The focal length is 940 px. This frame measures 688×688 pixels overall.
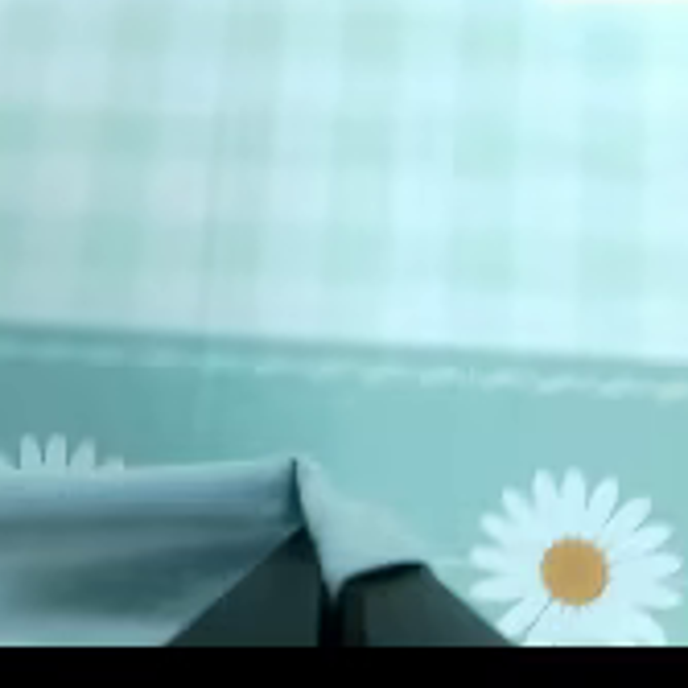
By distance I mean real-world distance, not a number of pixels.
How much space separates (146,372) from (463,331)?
203mm

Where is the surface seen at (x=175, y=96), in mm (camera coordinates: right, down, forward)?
(-116, -170, 649)

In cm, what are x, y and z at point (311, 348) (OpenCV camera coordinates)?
(-2.1, 0.3, 60.0)

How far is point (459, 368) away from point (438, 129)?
6.45 inches

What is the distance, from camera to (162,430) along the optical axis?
23.21 inches

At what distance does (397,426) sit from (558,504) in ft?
0.350

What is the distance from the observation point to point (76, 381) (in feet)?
1.968

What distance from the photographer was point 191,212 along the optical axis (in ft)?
2.052

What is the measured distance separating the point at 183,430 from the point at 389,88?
0.880 ft

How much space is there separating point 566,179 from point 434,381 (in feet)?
0.525

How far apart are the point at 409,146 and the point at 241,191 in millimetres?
116

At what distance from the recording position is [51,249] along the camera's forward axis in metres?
0.622

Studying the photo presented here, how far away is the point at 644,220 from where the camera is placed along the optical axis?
0.610 metres

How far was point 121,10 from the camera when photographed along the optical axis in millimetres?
669

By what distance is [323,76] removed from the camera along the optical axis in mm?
649

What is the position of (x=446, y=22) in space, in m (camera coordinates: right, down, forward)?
(0.071, -0.221, 0.654)

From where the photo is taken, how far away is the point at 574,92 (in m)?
0.632

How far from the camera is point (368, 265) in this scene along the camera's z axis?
24.06 inches
